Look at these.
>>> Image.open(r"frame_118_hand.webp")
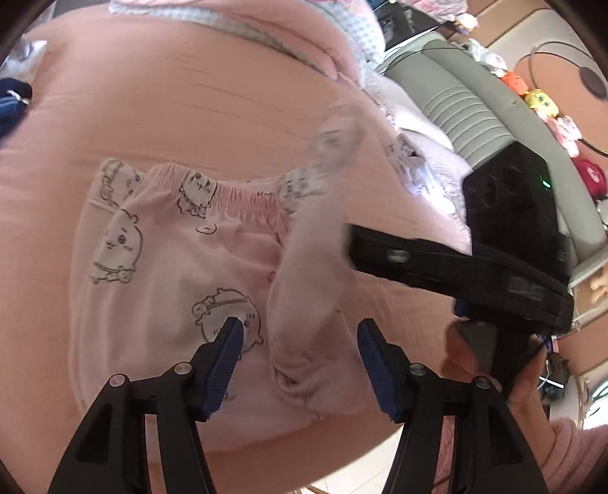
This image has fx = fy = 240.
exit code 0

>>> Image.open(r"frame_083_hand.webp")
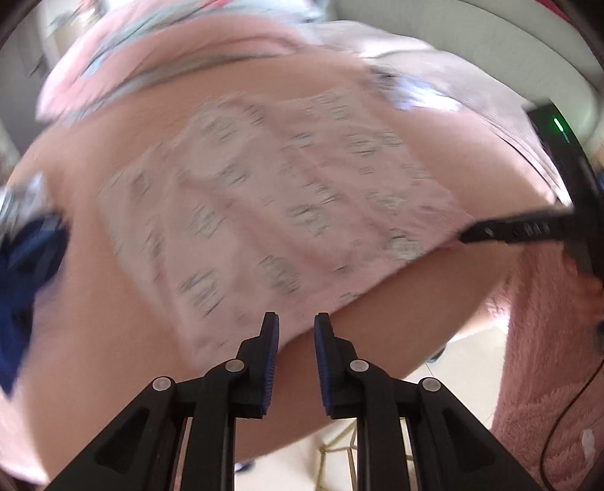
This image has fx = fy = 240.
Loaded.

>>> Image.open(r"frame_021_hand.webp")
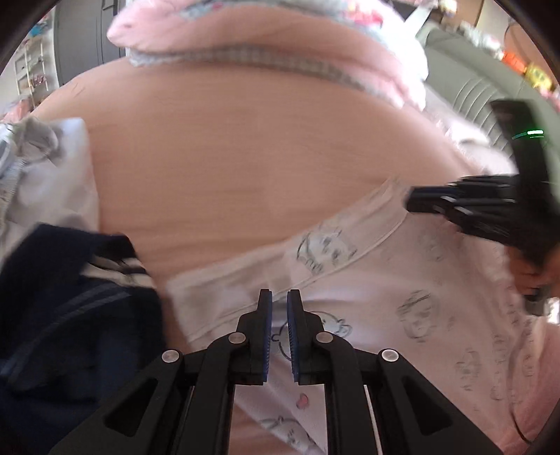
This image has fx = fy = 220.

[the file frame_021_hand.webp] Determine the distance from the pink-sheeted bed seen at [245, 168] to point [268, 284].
approximately 88 mm
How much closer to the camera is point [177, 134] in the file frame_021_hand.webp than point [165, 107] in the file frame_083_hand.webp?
165 mm
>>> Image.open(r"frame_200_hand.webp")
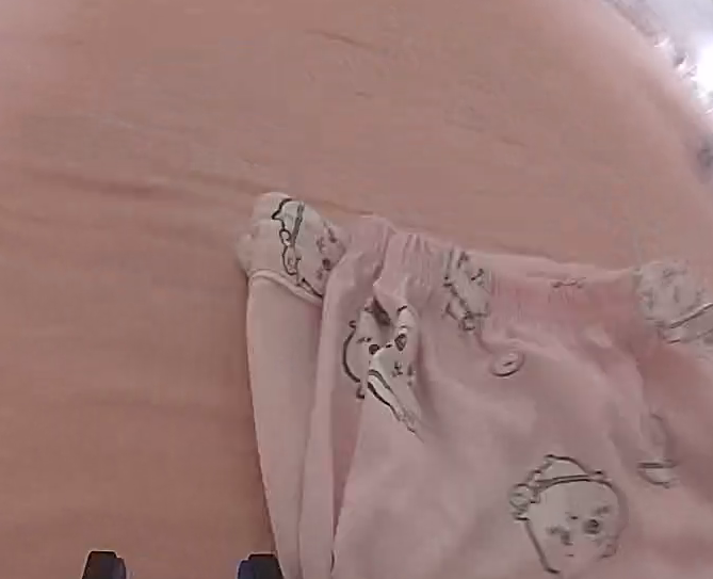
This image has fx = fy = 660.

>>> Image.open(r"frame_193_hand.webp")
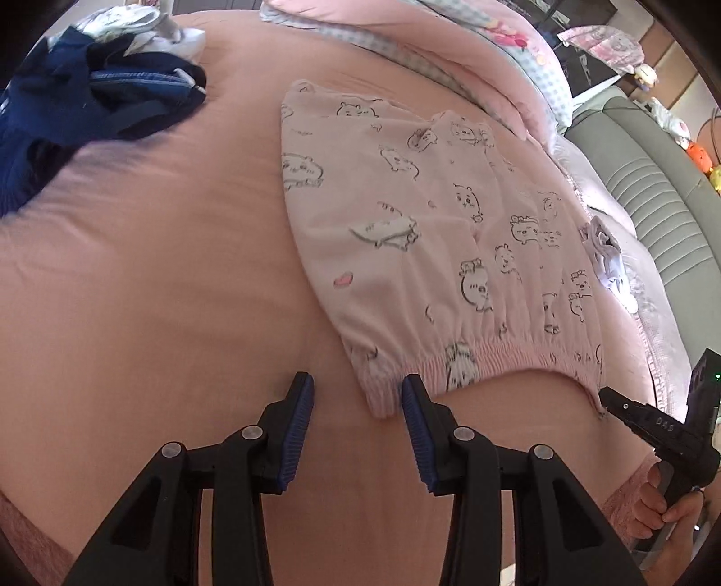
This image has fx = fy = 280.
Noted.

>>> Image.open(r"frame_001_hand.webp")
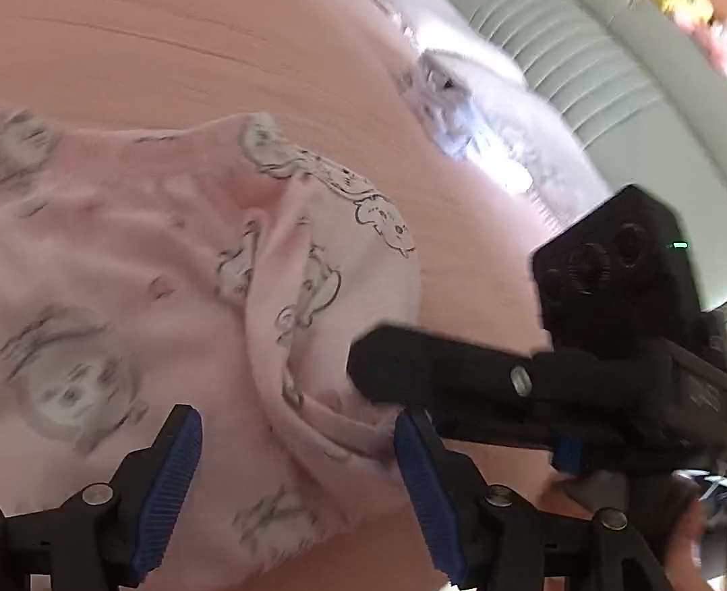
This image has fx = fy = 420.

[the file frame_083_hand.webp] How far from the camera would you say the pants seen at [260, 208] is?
approximately 185 mm
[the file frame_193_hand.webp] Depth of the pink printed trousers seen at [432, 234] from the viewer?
approximately 155 mm
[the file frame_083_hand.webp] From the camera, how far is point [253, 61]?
approximately 469 mm
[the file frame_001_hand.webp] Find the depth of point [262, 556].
approximately 113 mm
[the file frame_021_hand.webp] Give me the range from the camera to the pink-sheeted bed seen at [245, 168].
approximately 154 mm
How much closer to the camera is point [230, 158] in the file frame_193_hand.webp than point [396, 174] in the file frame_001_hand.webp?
156 mm
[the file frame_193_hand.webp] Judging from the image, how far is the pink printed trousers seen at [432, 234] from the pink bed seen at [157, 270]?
approximately 146 mm
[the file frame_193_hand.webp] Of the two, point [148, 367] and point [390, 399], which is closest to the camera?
point [148, 367]
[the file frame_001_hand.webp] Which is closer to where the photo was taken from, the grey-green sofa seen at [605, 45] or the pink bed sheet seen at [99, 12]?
the pink bed sheet
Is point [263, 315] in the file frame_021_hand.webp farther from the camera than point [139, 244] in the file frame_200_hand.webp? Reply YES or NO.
NO
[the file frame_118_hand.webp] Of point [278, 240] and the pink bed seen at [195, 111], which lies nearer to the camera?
point [278, 240]
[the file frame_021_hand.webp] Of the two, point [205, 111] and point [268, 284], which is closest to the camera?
point [268, 284]
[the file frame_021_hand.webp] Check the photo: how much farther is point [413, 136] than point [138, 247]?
approximately 125 mm
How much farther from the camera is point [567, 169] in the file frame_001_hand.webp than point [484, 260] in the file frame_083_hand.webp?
456 mm
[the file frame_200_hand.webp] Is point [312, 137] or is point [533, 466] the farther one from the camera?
point [312, 137]
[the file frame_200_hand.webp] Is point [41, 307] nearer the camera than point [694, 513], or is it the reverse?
point [41, 307]
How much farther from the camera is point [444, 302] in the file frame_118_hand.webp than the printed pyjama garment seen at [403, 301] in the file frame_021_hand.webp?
150 mm
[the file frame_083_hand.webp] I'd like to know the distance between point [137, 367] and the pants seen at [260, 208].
approximately 158 mm
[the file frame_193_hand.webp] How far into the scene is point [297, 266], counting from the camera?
approximately 128 mm
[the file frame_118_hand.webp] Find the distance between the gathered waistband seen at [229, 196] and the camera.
approximately 155 mm
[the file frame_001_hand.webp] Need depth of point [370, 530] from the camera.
approximately 147 mm
